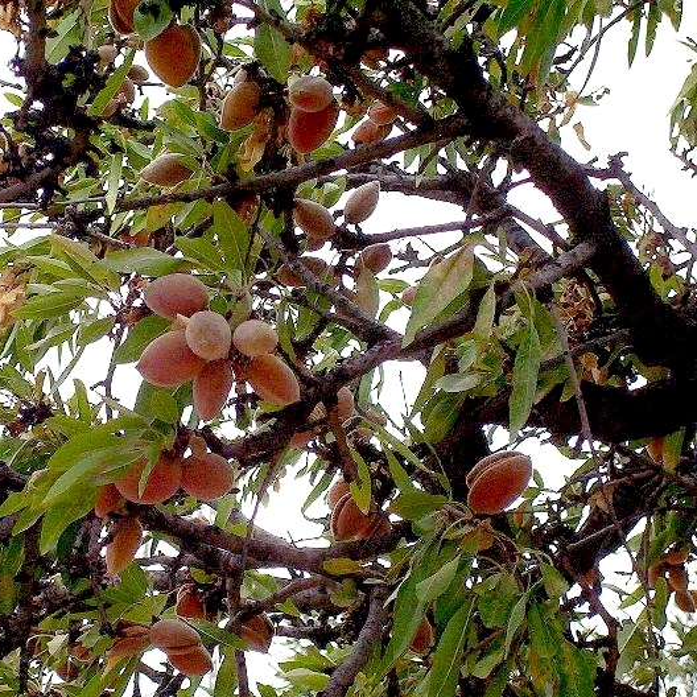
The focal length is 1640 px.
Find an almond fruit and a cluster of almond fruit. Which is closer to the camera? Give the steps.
Almond fruit: at (498, 482), depth ≈ 91.2 cm
Cluster of almond fruit: at (211, 349), depth ≈ 79.5 cm
Comparison: 79.5 < 91.2
Closer: cluster of almond fruit
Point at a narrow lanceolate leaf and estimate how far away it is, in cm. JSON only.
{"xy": [448, 663], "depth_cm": 89.3}
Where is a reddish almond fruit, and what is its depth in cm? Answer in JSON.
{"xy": [169, 361], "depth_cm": 80.4}
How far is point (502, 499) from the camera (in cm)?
91.2
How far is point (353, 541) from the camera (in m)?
1.04
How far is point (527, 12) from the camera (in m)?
0.88
